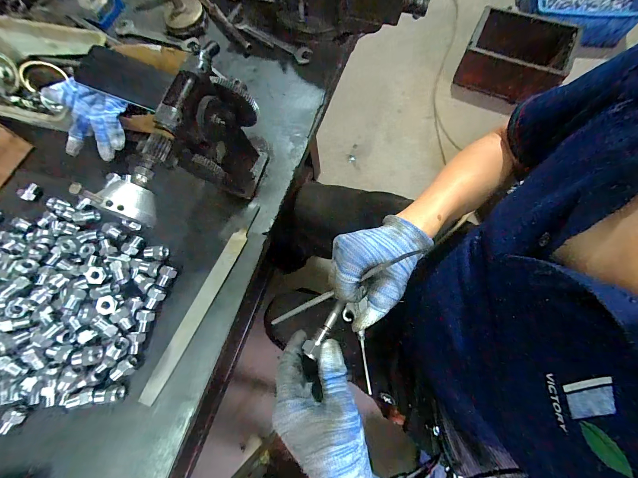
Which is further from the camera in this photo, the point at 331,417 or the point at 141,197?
the point at 141,197

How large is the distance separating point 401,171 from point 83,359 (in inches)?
41.97

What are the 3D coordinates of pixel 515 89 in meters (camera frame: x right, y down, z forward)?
(0.787, -0.598, 1.111)

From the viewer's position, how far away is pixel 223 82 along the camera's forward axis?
331 mm

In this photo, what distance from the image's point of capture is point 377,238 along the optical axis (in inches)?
10.96

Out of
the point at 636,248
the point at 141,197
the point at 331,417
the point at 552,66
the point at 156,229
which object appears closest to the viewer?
the point at 636,248

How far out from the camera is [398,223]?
29.8 centimetres

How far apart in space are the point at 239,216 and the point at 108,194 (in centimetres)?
19.5

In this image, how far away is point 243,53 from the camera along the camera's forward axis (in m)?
0.516

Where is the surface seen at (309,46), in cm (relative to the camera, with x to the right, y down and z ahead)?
(-1.7, -36.2, 52.2)

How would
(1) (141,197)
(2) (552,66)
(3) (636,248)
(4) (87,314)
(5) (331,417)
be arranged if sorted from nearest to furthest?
(3) (636,248), (5) (331,417), (1) (141,197), (4) (87,314), (2) (552,66)

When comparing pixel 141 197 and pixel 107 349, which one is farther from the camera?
pixel 107 349

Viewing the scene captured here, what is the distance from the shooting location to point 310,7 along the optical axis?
19.35 inches

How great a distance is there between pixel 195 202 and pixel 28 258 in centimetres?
22.5

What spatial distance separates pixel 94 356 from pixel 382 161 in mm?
1054

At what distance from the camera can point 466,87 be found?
1.138m

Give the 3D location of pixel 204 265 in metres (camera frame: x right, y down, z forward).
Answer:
(-0.172, 0.040, 0.419)

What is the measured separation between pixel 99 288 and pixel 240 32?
50.2 cm

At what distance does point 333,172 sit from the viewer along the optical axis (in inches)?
43.47

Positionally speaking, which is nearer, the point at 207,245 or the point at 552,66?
the point at 207,245

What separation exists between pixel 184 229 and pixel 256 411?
73.6 centimetres

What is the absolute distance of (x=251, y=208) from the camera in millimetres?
433

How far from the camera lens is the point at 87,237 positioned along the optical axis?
41.3 cm
